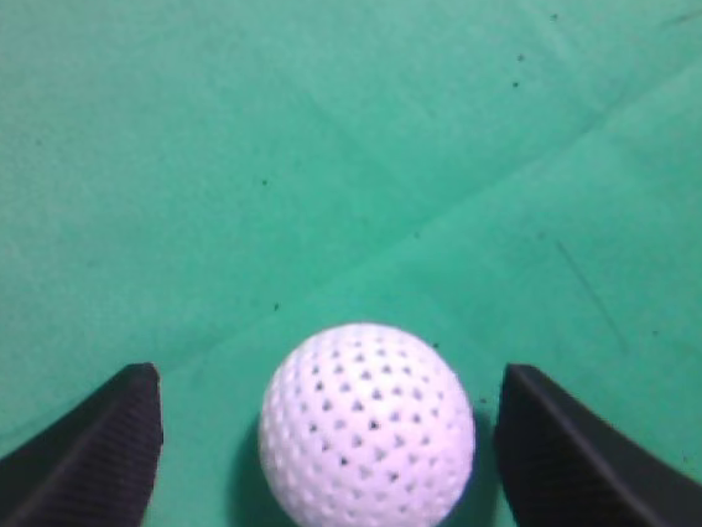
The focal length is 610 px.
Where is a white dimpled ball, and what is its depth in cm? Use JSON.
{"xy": [367, 439], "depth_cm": 9.8}
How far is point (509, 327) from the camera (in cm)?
13.9
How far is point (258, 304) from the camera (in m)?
0.139
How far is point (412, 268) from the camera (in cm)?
14.0
